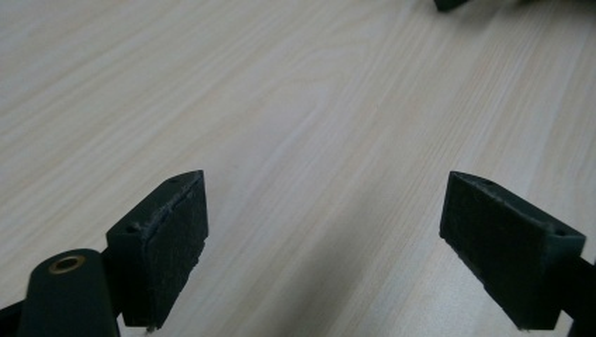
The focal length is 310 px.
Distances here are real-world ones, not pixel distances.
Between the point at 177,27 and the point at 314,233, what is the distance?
0.177 m

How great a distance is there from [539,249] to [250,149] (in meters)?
0.135

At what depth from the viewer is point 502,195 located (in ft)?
0.255

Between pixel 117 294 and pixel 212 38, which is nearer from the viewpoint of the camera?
pixel 117 294

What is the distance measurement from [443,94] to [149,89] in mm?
187

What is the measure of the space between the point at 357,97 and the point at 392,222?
0.083 metres

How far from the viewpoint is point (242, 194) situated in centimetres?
15.8

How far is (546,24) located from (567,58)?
0.121 feet

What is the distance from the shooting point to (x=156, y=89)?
189mm

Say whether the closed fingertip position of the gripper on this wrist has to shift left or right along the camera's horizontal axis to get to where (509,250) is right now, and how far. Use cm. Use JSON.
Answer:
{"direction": "right", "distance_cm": 4.1}

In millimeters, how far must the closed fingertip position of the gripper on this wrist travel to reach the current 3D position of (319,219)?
44

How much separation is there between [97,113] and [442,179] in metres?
0.202

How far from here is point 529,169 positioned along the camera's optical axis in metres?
0.172

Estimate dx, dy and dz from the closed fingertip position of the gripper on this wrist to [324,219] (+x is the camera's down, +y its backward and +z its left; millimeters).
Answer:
(18, -40, -3)

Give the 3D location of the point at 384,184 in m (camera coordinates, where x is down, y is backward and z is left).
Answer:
(0.009, -0.164, -0.046)

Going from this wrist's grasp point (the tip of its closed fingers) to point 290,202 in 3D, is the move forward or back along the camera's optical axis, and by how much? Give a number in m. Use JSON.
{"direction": "forward", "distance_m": 0.044}

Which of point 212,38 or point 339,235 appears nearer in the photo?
point 339,235

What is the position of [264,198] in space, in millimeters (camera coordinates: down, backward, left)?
(15, -158, 17)

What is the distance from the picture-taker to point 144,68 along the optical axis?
197mm

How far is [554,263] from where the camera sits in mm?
64

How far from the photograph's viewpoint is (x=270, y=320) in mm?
132

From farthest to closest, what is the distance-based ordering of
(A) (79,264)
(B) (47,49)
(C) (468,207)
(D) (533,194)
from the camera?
(B) (47,49) > (D) (533,194) > (C) (468,207) > (A) (79,264)

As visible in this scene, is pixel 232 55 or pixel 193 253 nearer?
pixel 193 253

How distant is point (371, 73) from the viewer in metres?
0.204

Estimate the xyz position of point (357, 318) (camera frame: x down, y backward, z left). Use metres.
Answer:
(0.066, -0.133, -0.026)

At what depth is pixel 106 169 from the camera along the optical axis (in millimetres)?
163

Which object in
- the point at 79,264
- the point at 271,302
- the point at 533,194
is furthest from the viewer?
the point at 533,194
